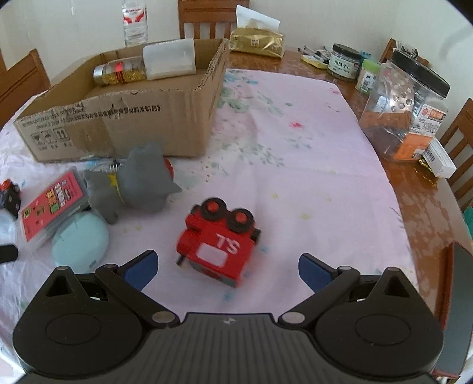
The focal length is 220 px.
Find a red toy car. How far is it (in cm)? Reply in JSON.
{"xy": [219, 239], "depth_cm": 14.0}
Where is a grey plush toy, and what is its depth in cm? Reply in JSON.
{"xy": [142, 184], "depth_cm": 15.6}
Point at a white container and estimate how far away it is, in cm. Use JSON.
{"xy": [166, 59], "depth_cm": 28.7}
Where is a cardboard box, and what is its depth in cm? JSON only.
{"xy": [81, 119], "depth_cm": 16.9}
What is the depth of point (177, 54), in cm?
28.5
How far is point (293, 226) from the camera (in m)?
0.178
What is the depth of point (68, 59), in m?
1.013
